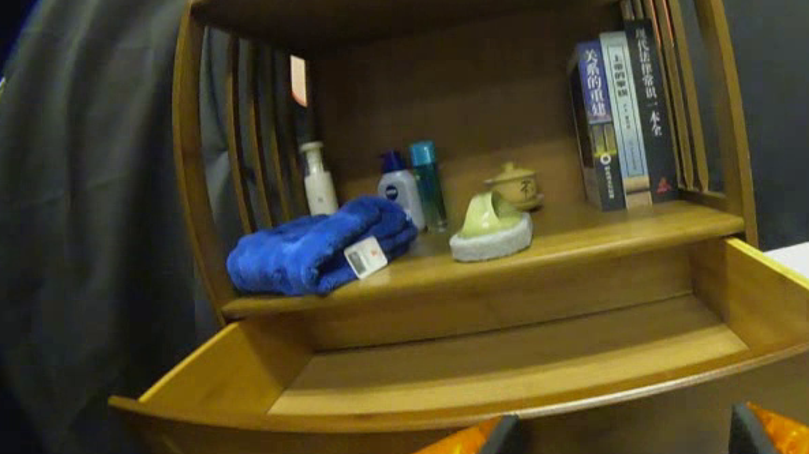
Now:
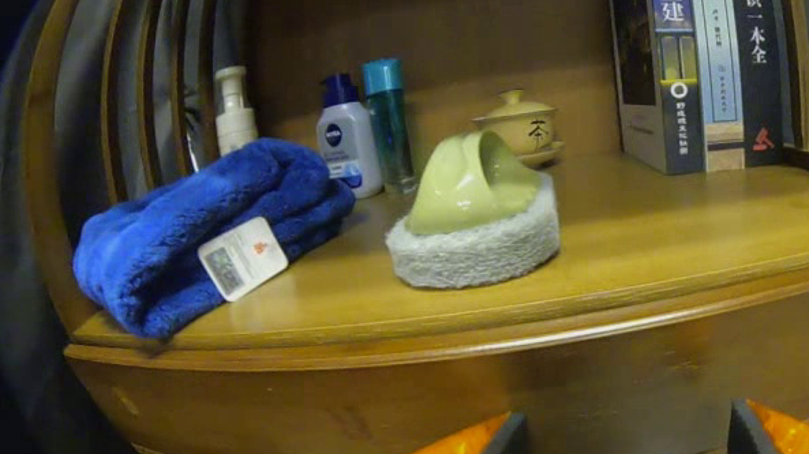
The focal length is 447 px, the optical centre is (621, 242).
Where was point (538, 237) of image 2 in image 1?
[518, 238]
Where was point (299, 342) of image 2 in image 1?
[410, 285]
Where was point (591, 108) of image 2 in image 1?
[563, 169]
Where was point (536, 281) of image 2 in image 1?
[522, 257]
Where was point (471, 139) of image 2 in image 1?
[486, 196]
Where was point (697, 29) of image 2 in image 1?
[614, 118]
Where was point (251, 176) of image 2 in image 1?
[366, 215]
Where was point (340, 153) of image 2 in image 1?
[398, 204]
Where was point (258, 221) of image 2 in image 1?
[372, 239]
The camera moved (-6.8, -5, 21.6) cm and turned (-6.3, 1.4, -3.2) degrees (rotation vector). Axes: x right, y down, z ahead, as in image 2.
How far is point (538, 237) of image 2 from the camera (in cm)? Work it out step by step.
In image 1: (518, 238)
Lens distortion: small
Without the rotation = (518, 238) rotated by (6.3, -1.4, 3.2) degrees = (507, 182)
Shift in y = 182 − 237 = -55 px
Pixels from centre = 182 − 242 = -60 px
Depth = (focal length × move down − pixels from centre × move ahead) / shift = (447 × (-5) − (-60) × 21.6) / (-55) = (-2235 − (-1296)) / (-55) = -939 / (-55) = 17.1 cm
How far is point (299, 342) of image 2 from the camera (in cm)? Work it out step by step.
In image 1: (410, 285)
Lens distortion: too large to triangulate
Depth ≈ 13.3 cm
